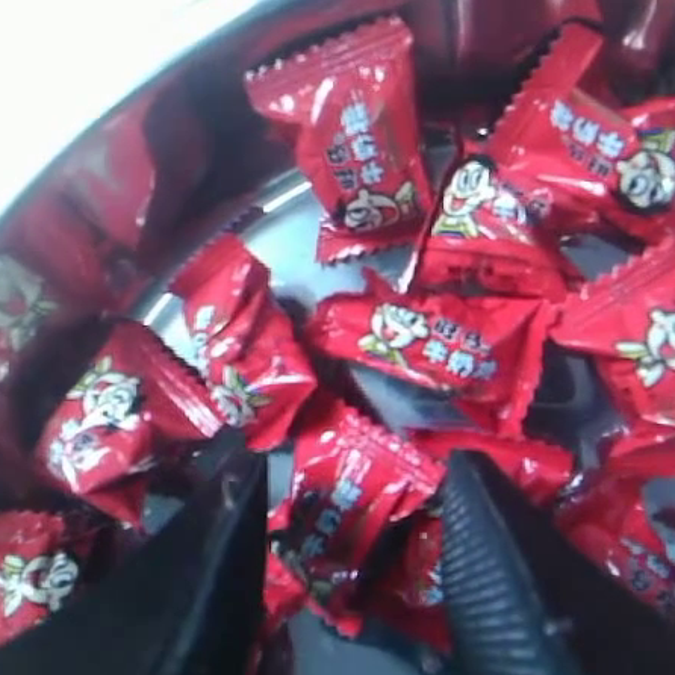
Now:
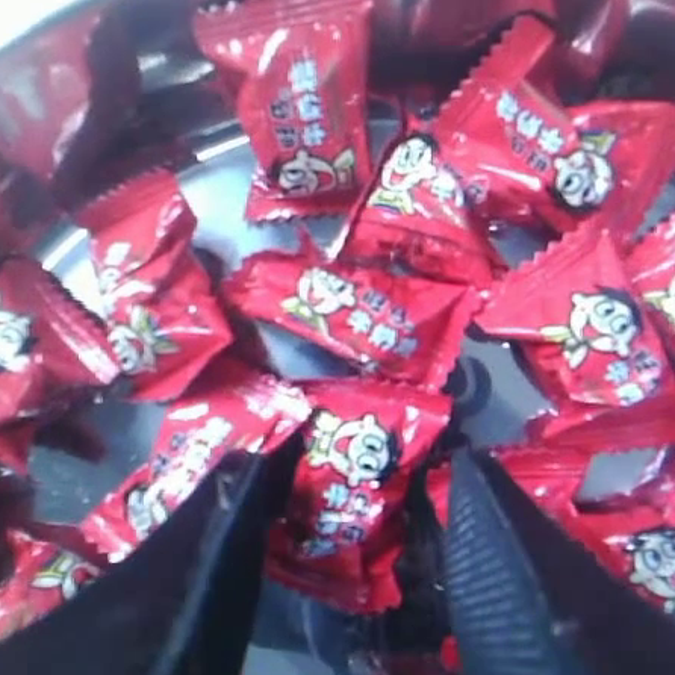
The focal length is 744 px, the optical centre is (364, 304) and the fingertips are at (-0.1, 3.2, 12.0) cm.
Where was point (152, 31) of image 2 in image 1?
[211, 98]
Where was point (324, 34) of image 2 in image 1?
[369, 75]
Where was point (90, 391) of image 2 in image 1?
[197, 445]
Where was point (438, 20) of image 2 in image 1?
[482, 41]
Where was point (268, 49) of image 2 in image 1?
[318, 98]
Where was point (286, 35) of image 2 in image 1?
[333, 83]
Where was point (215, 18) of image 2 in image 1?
[265, 78]
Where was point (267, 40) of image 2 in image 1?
[316, 90]
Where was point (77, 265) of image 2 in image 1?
[174, 321]
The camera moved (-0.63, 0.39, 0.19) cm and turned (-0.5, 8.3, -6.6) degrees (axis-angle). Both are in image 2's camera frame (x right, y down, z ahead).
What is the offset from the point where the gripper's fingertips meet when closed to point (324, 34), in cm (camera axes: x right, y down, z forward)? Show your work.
Same point in image 1: (369, 75)
Lens distortion: small
Without the rotation = (369, 75) rotated by (0.5, -8.3, 6.6) degrees = (288, 62)
Shift in x = 288 - 324 = -36 px
Pixels from centre = 288 - 364 = -76 px
Depth = (focal length * move right - pixels from centre * move ahead) / shift = (744 * (-0.63) - (-76) * 0.19) / (-36) = (-468.72 - (-14.44)) / (-36) = -454.28 / (-36) = 12.6 cm
Right of the camera = (x - centre x) * depth / focal length = (324 - 364) * 12.6 / 744 = -0.7 cm
Down from the camera = (y - centre y) * depth / focal length = (34 - 304) * 12.6 / 744 = -4.6 cm
Offset = (right, down, depth) - fingertips = (-0.7, -4.6, 12.6) - (-0.1, 3.2, 12.0) = (-0.6, -7.8, 0.6) cm
Between the fingers? no
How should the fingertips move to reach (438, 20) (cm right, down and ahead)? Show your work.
Same point in image 1: (482, 41)
Lens distortion: small
Without the rotation = (482, 41) rotated by (0.5, -8.3, 6.6) degrees = (403, 47)
Shift in x = 403 - 438 = -35 px
Pixels from centre = 403 - 364 = 39 px
Depth = (focal length * move right - pixels from centre * move ahead) / shift = (744 * (-0.63) - 39 * 0.19) / (-35) = (-468.72 - 7.41) / (-35) = -476.13 / (-35) = 13.6 cm
Right of the camera = (x - centre x) * depth / focal length = (438 - 364) * 13.6 / 744 = 1.4 cm
Down from the camera = (y - centre y) * depth / focal length = (20 - 304) * 13.6 / 744 = -5.2 cm
Offset = (right, down, depth) - fingertips = (1.4, -5.2, 13.6) - (-0.1, 3.2, 12.0) = (1.5, -8.4, 1.6) cm
Between the fingers? no
